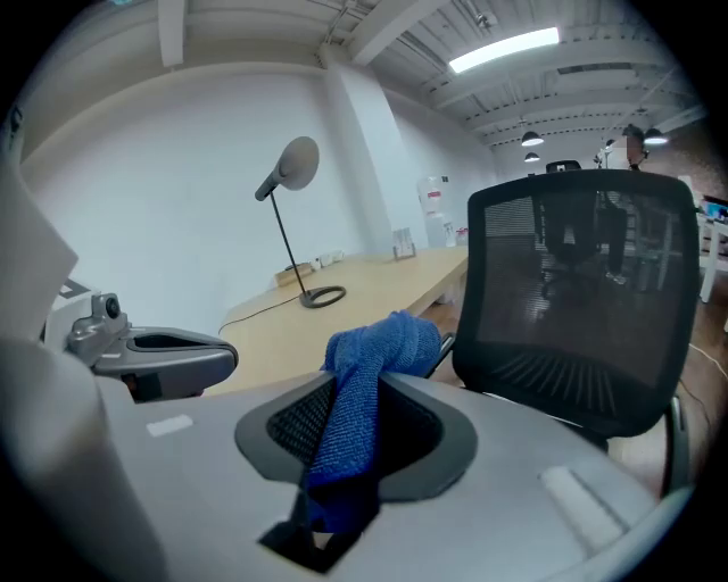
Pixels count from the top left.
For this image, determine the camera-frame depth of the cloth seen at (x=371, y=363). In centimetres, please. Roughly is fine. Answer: 10 cm
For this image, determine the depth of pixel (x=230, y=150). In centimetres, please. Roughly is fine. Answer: 81 cm
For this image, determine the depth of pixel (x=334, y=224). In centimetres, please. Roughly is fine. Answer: 136 cm
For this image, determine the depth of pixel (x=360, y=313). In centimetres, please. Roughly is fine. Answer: 42 cm
